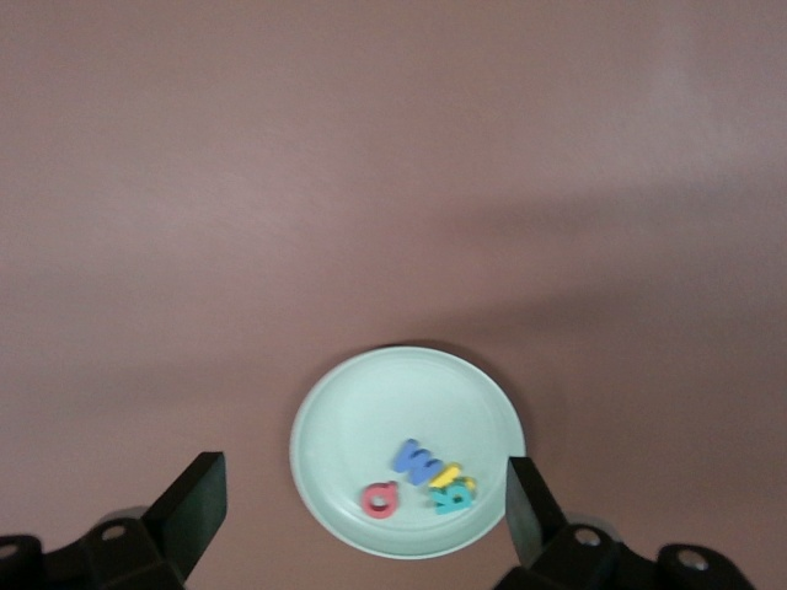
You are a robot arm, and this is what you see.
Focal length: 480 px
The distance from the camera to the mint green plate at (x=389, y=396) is 423 millimetres.
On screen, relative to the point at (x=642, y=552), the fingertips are higher.
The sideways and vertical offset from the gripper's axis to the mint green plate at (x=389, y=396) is 3 millimetres to the right and 46 millimetres down.
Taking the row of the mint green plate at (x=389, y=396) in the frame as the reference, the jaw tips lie below it.
